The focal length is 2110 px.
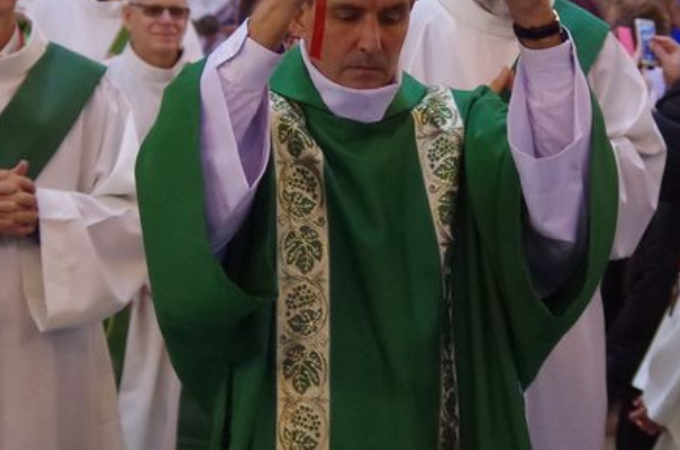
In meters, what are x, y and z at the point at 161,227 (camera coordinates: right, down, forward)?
(-0.34, 0.00, 4.07)

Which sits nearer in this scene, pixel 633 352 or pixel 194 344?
pixel 194 344

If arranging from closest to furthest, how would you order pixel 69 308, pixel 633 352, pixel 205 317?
1. pixel 205 317
2. pixel 69 308
3. pixel 633 352

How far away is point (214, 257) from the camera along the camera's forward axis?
4048 mm

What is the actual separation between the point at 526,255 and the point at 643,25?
322cm

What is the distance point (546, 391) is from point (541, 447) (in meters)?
0.14

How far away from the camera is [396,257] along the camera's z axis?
422 centimetres

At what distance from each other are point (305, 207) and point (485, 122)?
448mm

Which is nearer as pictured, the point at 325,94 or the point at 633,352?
the point at 325,94

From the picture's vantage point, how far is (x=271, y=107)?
427 cm

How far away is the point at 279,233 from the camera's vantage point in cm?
419

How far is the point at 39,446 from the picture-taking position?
5413 mm

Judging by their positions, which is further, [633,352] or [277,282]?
[633,352]

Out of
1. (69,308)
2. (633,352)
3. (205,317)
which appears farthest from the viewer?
(633,352)

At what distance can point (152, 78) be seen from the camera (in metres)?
7.57

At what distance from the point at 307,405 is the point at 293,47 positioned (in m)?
0.79

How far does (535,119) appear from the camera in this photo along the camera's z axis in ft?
13.5

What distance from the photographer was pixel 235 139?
4.06m

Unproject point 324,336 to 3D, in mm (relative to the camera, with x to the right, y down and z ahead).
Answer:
(-31, 220, 4185)

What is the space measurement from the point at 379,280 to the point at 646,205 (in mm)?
1644

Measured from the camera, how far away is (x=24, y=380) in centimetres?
545

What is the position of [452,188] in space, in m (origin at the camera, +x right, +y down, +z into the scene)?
(0.23, -0.07, 4.27)

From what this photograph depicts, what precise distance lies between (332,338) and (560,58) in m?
0.71
